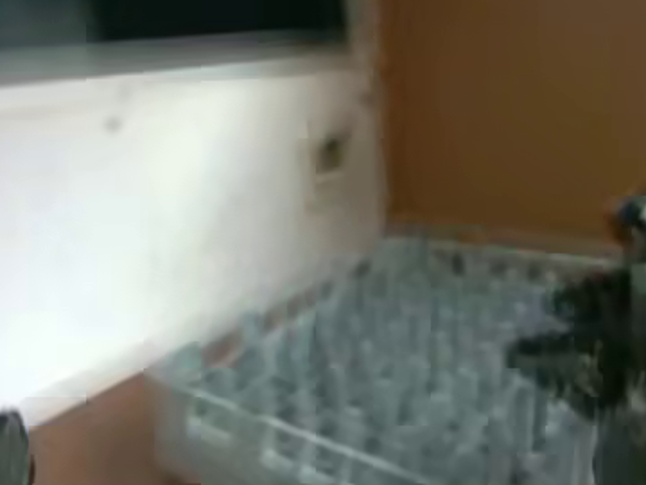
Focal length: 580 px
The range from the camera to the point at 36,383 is 681 mm.
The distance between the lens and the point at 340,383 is 647 mm.
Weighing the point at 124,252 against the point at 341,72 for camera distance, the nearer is the point at 124,252.
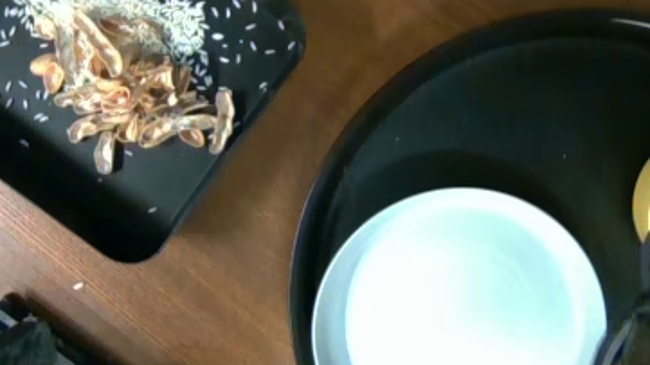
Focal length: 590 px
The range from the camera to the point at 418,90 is 376 mm.
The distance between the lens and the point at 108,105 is 378 mm.
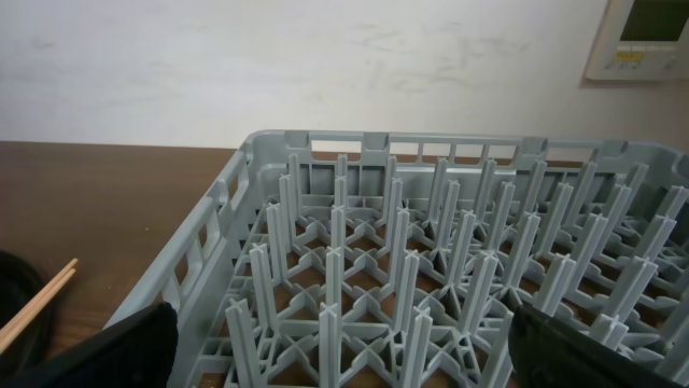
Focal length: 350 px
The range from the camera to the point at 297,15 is 521 mm.
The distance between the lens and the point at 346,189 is 400 mm.
